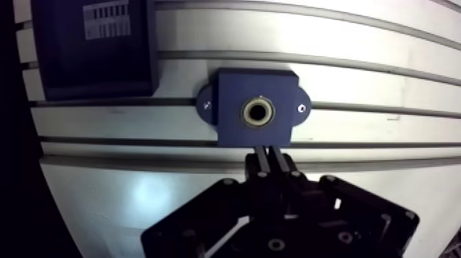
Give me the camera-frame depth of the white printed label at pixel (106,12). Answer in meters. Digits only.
0.22
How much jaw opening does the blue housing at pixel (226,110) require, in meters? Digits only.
0.08
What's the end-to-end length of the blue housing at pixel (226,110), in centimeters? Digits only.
12
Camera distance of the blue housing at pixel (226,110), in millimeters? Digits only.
249
